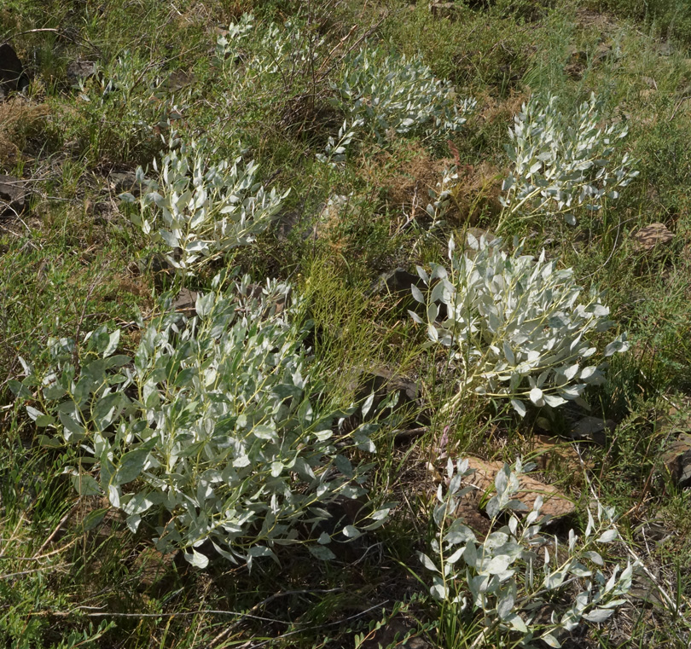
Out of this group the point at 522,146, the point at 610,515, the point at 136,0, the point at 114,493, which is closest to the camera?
the point at 114,493

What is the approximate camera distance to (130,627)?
2020mm

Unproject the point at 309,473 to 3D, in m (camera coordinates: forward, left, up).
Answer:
(2.23, 0.12, -0.49)

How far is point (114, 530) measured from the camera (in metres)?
2.06

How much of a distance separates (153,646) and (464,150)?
12.9 feet

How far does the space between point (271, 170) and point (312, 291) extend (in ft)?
4.17

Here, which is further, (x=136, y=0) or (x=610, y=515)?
(x=136, y=0)

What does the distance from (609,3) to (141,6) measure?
5.20 meters

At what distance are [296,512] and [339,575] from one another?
35 centimetres

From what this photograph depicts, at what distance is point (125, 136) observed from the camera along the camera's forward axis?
394 centimetres

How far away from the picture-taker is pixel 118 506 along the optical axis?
1.95m

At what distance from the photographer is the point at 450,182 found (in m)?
4.27

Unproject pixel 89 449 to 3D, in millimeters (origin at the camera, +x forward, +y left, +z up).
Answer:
(2088, 786, -382)

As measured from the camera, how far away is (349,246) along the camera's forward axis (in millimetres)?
3648

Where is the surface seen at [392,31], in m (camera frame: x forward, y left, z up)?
(5.89, -0.41, 2.54)

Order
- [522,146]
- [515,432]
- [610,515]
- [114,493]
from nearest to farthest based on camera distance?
[114,493], [610,515], [515,432], [522,146]

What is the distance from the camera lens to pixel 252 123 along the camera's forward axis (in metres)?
4.25

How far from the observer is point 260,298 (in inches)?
127

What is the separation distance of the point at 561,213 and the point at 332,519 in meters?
2.70

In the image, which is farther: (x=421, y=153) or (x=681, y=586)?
(x=421, y=153)

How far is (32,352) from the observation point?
2.35 metres

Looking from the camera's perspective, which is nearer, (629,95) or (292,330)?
(292,330)

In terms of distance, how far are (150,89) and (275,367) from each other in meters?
2.46
